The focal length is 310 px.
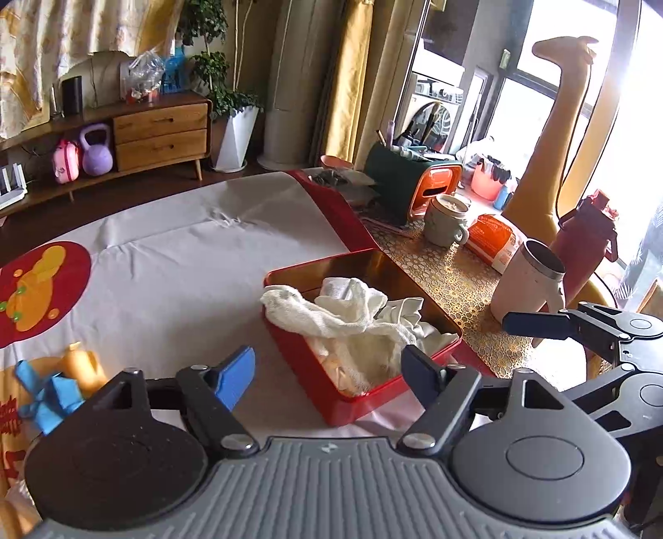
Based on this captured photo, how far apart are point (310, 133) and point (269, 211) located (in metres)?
1.34

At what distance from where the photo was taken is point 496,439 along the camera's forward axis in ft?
0.17

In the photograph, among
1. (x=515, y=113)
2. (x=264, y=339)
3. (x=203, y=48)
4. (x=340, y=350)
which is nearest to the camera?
(x=340, y=350)

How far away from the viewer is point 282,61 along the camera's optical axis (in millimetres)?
1379

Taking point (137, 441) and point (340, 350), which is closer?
point (137, 441)

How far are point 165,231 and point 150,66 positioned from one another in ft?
4.10

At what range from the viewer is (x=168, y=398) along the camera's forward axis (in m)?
0.08

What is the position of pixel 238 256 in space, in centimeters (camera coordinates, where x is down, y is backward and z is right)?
(-2.8, -45.1, -13.4)

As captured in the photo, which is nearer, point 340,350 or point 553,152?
point 340,350

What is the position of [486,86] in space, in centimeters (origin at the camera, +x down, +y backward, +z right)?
(-166.2, -209.1, 139.0)

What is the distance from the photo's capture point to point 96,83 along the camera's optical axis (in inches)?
41.58

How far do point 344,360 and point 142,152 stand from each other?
1.47m

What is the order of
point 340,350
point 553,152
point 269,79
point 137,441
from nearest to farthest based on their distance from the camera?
point 137,441 < point 340,350 < point 553,152 < point 269,79

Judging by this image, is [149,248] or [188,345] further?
[149,248]

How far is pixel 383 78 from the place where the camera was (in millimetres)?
1411

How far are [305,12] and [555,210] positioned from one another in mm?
1480

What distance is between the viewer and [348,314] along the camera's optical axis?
307 mm

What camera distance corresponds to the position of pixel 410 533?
0.111ft

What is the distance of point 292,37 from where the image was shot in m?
1.27

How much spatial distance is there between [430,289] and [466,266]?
0.428ft

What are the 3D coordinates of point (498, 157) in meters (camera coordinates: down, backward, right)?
(-1.062, -2.359, 1.534)

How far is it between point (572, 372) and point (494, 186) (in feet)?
7.47

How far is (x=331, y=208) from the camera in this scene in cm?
51.3
